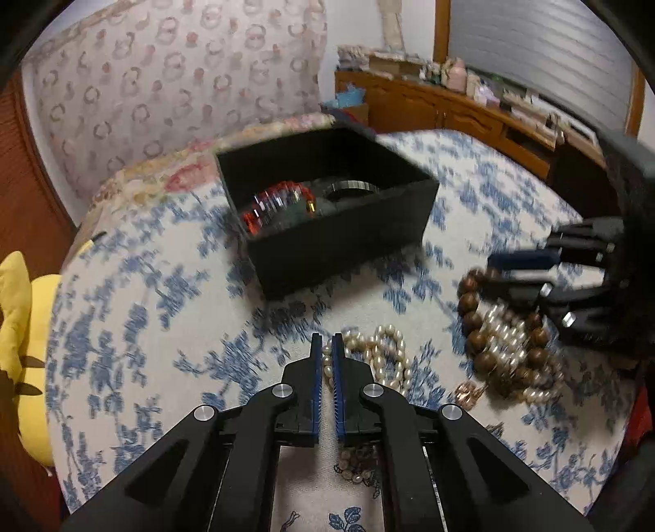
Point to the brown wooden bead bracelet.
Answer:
(475, 315)

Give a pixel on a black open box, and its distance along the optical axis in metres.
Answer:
(339, 245), 0.145 metres

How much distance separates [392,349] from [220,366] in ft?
0.324

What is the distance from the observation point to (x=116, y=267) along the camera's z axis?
0.179 meters

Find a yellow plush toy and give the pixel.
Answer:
[16, 327]

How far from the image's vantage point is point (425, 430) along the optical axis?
65 mm

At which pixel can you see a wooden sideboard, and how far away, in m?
(450, 114), 1.077 m

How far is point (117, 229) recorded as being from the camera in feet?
0.702

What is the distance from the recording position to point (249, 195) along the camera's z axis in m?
0.214

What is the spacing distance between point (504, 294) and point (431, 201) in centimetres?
8.2

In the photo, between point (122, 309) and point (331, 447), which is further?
point (122, 309)

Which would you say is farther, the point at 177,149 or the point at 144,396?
the point at 177,149

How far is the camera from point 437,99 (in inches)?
43.06

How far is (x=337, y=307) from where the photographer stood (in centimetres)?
15.3

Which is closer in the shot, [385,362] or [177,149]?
[385,362]

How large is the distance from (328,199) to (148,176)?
44.52 inches

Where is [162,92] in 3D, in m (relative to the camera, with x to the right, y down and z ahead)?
(-1.149, -1.302, 1.104)

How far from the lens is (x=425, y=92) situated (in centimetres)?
112.7

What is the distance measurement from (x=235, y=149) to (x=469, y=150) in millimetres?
351

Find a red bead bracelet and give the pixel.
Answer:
[274, 201]

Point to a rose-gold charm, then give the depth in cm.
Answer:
[469, 393], 11.4 cm

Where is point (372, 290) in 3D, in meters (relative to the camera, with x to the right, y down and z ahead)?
(0.029, 0.008, 0.161)

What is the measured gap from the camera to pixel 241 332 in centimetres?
14.3
